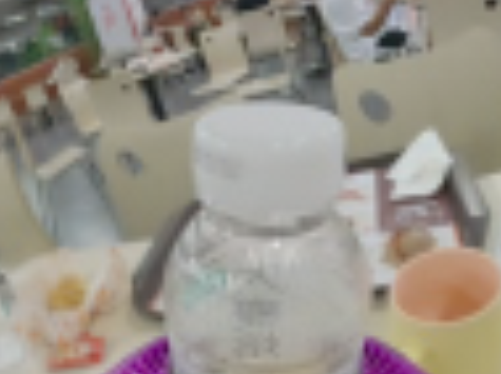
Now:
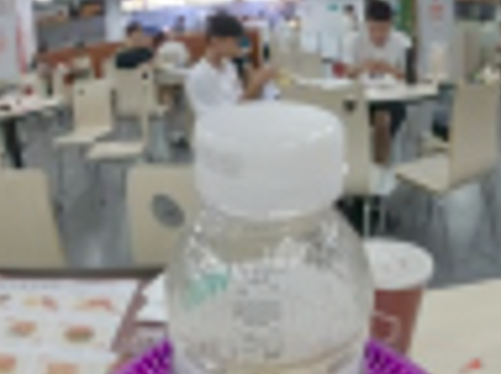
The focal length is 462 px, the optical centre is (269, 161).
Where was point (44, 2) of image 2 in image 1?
out of view
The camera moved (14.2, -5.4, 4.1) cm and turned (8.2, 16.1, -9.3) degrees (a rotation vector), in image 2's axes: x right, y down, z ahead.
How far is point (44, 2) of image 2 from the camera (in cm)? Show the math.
In image 1: out of view, so can't triangulate
Estimated depth ~ 718.8 cm
